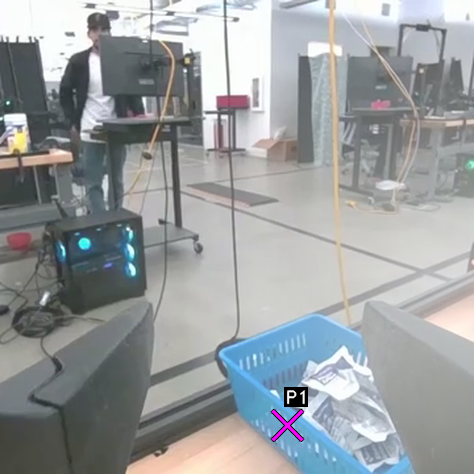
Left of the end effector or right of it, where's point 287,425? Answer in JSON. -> {"answer": "right"}
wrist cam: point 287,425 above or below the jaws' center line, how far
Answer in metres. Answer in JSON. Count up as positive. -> {"up_m": -0.155}
